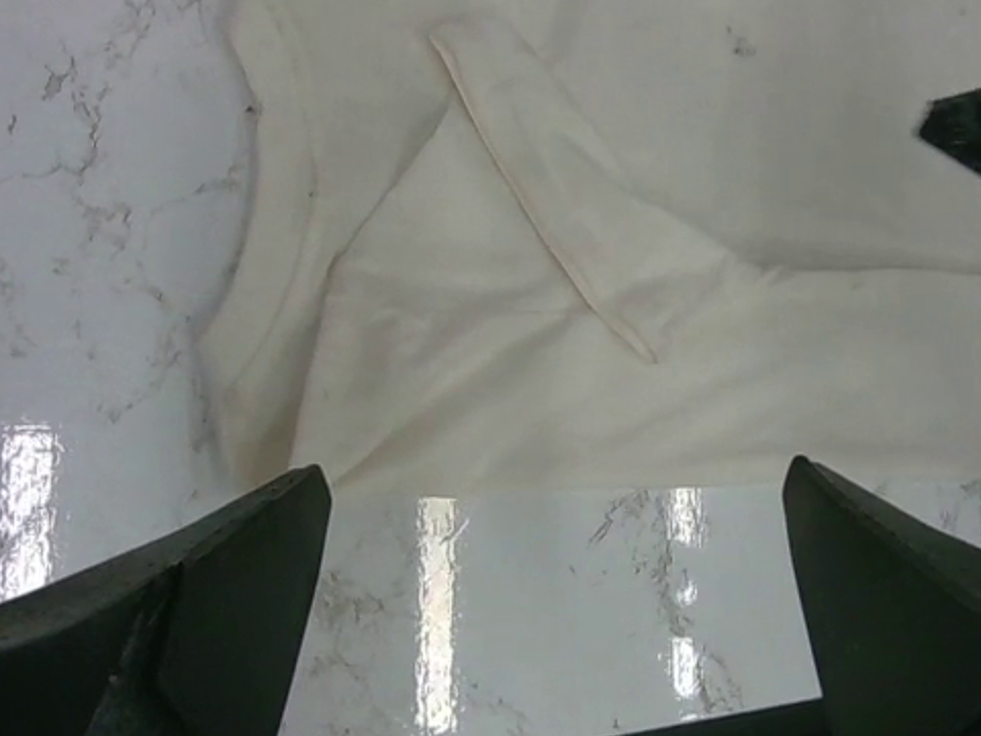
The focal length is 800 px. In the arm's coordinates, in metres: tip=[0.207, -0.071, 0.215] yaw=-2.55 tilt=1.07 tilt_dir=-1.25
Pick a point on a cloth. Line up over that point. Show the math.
Cloth: at (605, 221)
Where the gripper would land: (340, 482)
Error right in the image ~ 0.125 m
Error up in the image ~ 0.129 m
Image right, in the arm's axes = (cos(yaw), sin(yaw)) = (cos(-2.55), sin(-2.55)) = (-0.830, -0.558)
Image up, in the arm's axes = (-sin(yaw), cos(yaw)) = (0.558, -0.830)
Move = error right * image right + error up * image up = 0.125 * (-0.830, -0.558) + 0.129 * (0.558, -0.830) = (-0.032, -0.177) m
Target = tip + move = (0.207, -0.071) + (-0.032, -0.177) = (0.175, -0.248) m
Length of the move = sqrt((-0.032)**2 + (-0.177)**2) = 0.180 m
Lined up before moving (within 0.02 m)? 0.180 >= 0.02, so no
